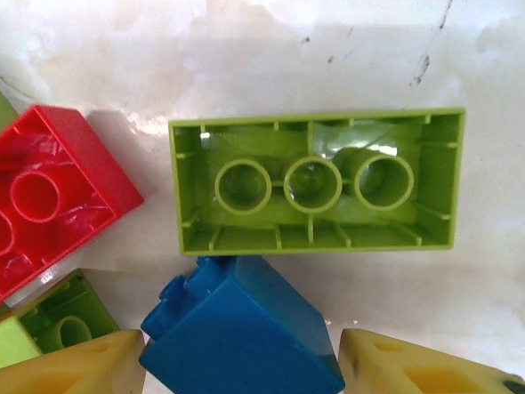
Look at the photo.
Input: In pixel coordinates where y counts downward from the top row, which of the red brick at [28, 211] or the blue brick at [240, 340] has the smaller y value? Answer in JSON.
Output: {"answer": "the red brick"}
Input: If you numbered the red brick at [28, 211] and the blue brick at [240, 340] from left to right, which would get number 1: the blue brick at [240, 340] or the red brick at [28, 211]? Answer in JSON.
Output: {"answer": "the red brick"}
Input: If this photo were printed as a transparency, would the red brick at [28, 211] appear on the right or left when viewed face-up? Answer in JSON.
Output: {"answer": "left"}
